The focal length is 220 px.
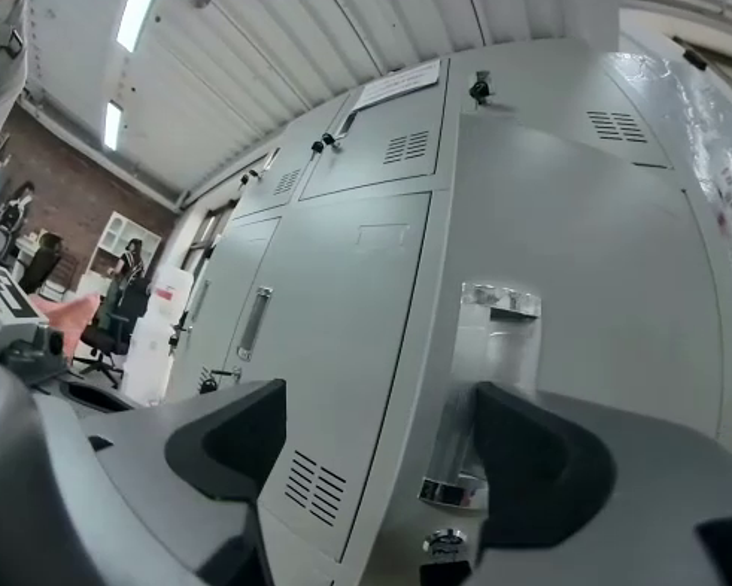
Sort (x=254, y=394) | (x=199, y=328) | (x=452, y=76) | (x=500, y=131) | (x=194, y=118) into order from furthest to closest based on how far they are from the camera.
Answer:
(x=194, y=118)
(x=199, y=328)
(x=452, y=76)
(x=500, y=131)
(x=254, y=394)

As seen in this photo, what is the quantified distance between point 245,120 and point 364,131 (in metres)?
2.28

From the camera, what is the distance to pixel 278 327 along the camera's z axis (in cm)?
29.0

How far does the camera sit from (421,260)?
8.63 inches

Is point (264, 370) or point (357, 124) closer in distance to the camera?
point (264, 370)

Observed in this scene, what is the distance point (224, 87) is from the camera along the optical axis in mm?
1337

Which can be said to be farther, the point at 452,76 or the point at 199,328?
the point at 199,328

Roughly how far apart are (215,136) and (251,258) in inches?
109.73

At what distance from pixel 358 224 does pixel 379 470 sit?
0.885 feet

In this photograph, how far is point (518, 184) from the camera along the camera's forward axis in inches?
7.15

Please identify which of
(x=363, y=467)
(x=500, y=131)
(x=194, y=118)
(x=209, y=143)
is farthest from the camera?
(x=209, y=143)

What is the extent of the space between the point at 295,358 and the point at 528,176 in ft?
1.06

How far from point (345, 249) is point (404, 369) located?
160 mm

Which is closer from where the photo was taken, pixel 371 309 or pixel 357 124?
pixel 371 309

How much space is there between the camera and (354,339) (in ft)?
0.75

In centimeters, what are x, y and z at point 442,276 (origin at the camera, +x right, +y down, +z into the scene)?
(7.1, -1.5, 20.2)

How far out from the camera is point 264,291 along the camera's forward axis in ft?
1.07

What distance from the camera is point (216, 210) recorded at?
123.85 inches

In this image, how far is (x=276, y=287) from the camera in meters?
0.32

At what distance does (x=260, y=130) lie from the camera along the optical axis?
1832 millimetres

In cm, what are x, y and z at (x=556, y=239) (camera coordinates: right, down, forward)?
(13.2, -3.5, 12.2)

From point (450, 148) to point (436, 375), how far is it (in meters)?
0.27

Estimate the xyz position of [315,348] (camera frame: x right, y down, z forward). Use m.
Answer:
(-0.057, 0.062, 0.248)
